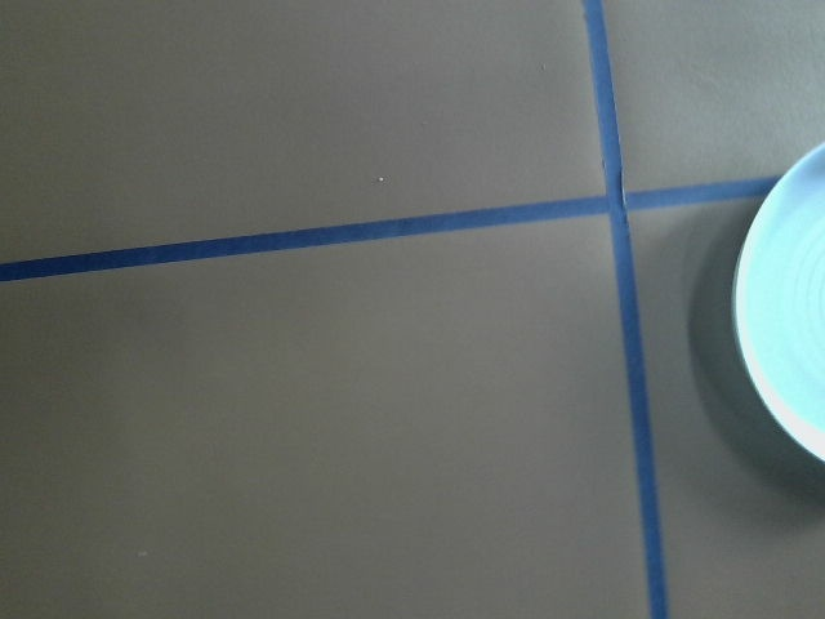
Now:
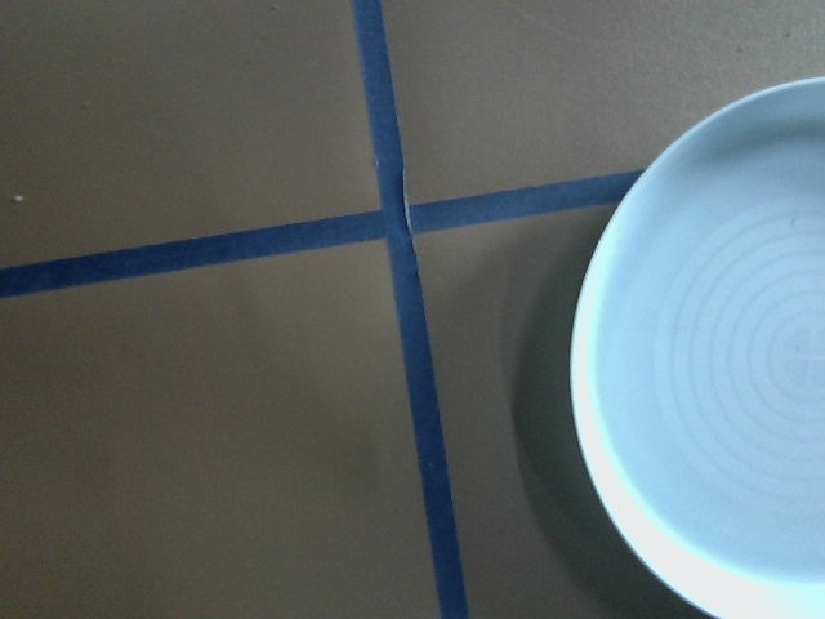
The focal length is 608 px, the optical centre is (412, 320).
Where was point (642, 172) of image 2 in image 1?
[778, 176]
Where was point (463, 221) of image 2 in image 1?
[659, 204]
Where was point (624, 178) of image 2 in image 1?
[766, 180]
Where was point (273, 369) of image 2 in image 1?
[533, 294]
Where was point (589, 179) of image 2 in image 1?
[743, 180]
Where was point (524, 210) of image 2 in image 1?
[699, 199]
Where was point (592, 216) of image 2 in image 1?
[744, 203]
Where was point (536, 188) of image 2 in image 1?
[708, 185]
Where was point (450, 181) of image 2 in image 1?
[652, 178]
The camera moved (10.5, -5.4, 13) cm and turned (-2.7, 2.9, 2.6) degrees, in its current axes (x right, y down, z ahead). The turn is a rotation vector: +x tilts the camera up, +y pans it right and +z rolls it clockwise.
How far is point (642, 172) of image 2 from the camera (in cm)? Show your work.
Same point in image 1: (778, 176)
Lens distortion: small
With the camera's turn undone = (778, 176) rotated by (2.7, -2.9, -2.6) degrees = (734, 134)
Shift in x = 734 − 642 = 92 px
Pixels from centre = 734 − 412 = 322 px
Depth = (focal length × move right − pixels from centre × move ahead) ÷ shift = (608 × 10.5 − 322 × 13) ÷ 92 = (6384 − 4186) ÷ 92 = 2198 ÷ 92 = 23.9 cm
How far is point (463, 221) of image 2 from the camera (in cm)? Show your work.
Same point in image 1: (659, 204)
Lens distortion: small
With the camera's turn undone = (659, 204) rotated by (2.7, -2.9, -2.6) degrees = (620, 166)
Shift in x = 620 − 463 = 157 px
Pixels from centre = 620 − 412 = 208 px
Depth = (focal length × move right − pixels from centre × move ahead) ÷ shift = (608 × 10.5 − 208 × 13) ÷ 157 = (6384 − 2704) ÷ 157 = 3680 ÷ 157 = 23.4 cm
